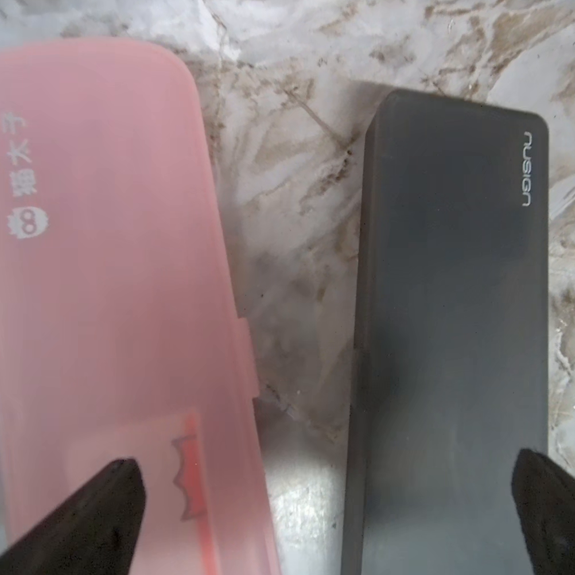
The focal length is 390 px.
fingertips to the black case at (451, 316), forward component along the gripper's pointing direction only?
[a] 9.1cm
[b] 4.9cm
b
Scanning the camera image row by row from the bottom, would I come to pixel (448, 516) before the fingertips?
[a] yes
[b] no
a
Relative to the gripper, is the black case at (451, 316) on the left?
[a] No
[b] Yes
a
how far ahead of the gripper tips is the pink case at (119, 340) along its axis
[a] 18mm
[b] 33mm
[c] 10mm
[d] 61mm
b
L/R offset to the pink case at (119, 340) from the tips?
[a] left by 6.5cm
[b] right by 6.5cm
a
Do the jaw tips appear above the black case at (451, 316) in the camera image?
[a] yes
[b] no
b
